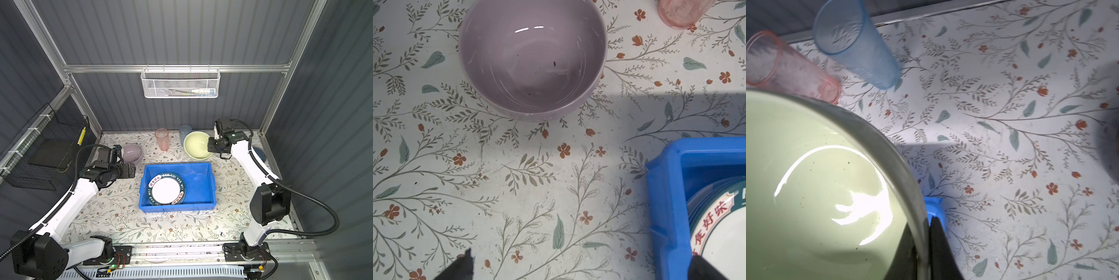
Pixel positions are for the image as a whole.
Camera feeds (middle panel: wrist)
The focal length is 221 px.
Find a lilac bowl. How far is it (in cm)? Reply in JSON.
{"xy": [531, 44], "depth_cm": 30.1}
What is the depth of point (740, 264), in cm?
21.6
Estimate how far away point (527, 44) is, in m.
0.301
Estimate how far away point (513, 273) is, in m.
0.244
